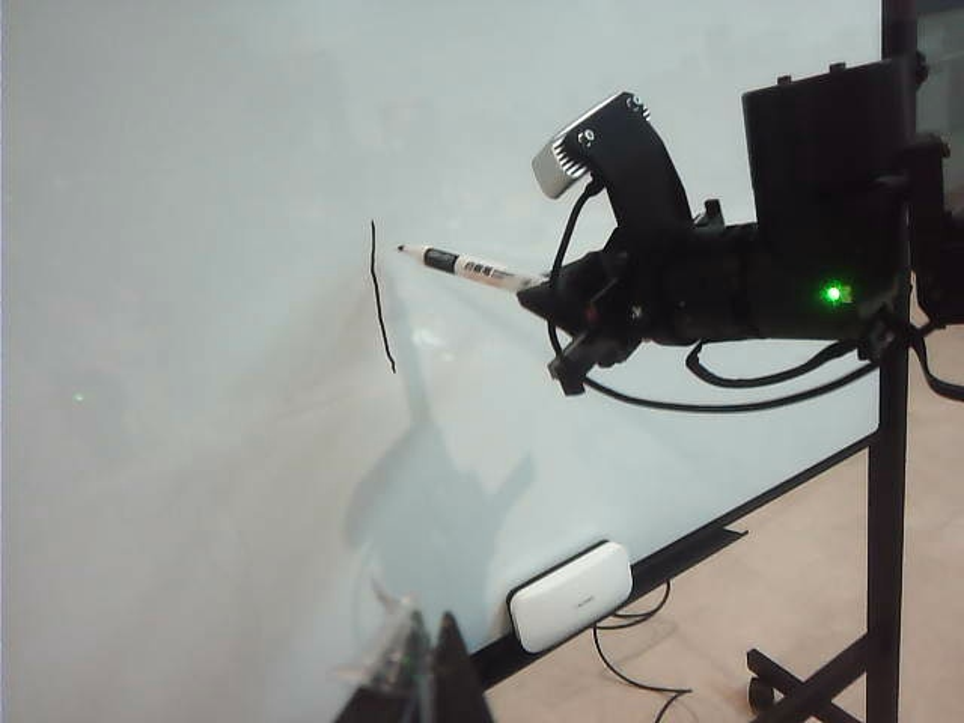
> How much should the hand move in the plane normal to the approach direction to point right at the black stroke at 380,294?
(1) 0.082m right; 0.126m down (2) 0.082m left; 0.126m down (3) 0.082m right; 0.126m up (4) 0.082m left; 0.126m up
2
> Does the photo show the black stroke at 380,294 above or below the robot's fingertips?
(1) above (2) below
1
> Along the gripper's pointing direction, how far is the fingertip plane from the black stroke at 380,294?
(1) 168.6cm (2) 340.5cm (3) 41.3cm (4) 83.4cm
3
